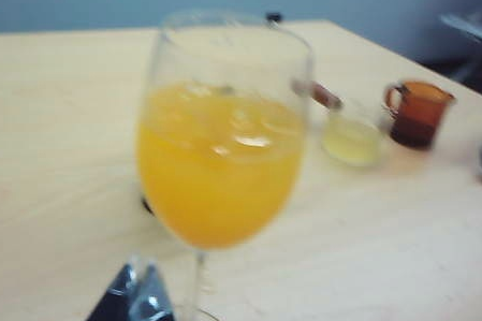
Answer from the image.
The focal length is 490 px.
gripper to the orange juice near [219, 150]: go left or go right?

right

Approach-axis distance from fingertips to the orange juice near [219, 150], please. Report lengths in cm.

8.9 cm

